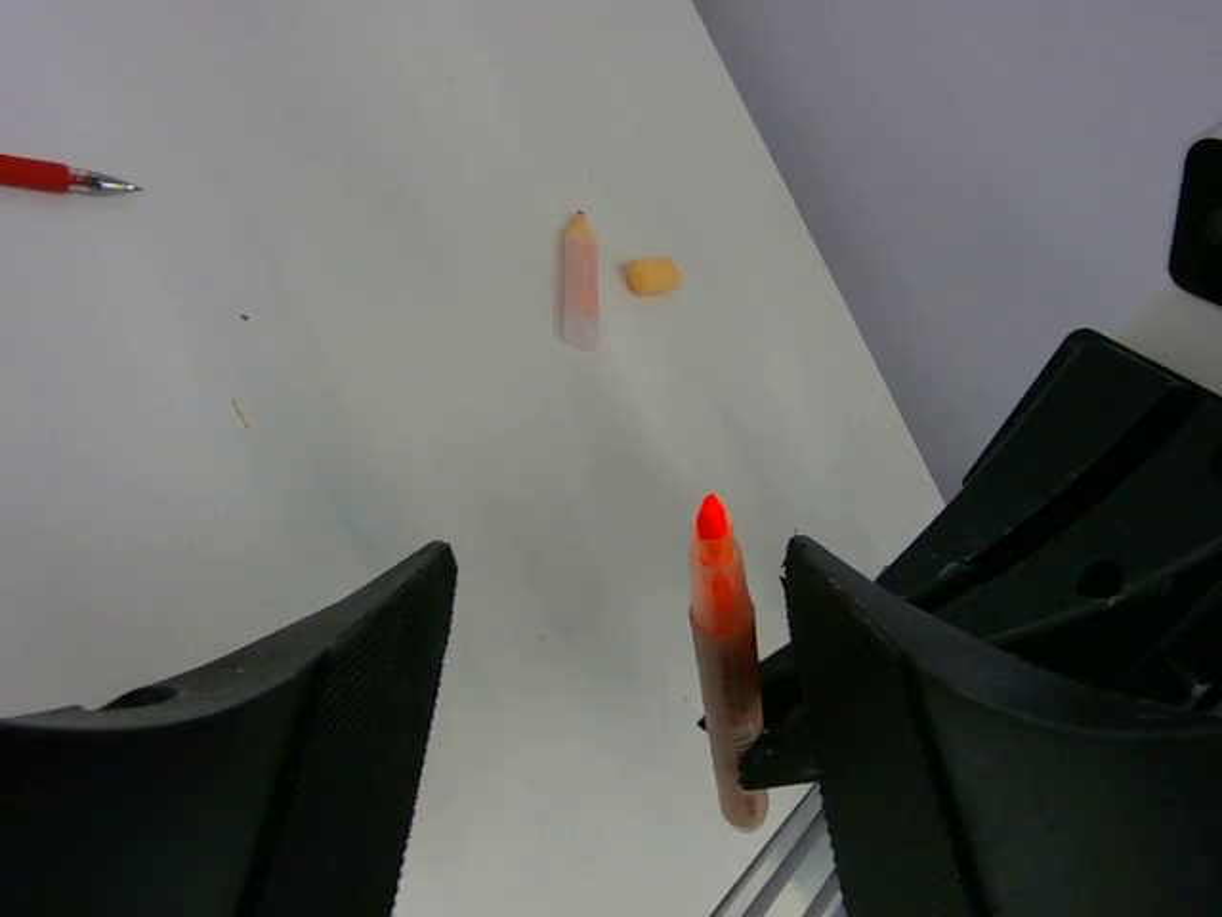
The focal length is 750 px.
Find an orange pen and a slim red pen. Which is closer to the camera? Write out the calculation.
Orange pen: at (722, 612), depth ≈ 11.9 cm
Slim red pen: at (20, 172), depth ≈ 27.5 cm
Comparison: 11.9 < 27.5
Answer: orange pen
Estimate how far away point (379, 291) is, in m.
0.37
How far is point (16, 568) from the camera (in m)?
0.24
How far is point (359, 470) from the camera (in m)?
0.33
